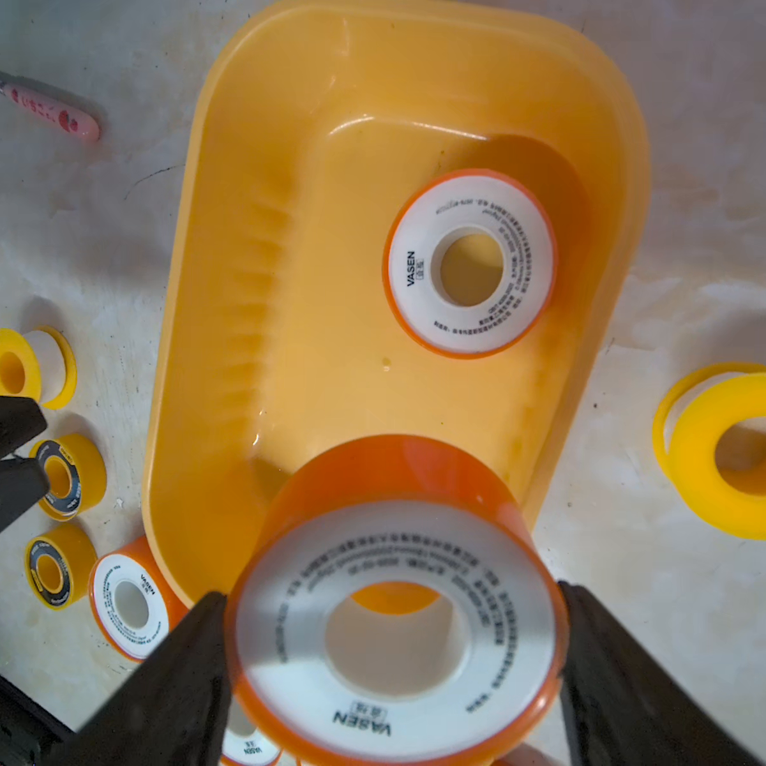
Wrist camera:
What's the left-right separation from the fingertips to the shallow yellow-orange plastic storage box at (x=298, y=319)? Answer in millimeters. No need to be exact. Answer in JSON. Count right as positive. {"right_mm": -54}
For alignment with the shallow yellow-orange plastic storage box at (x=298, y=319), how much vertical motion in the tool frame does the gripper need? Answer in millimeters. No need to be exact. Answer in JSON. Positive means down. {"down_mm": -8}
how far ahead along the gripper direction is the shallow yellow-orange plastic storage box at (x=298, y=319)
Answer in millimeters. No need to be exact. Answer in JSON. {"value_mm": 158}
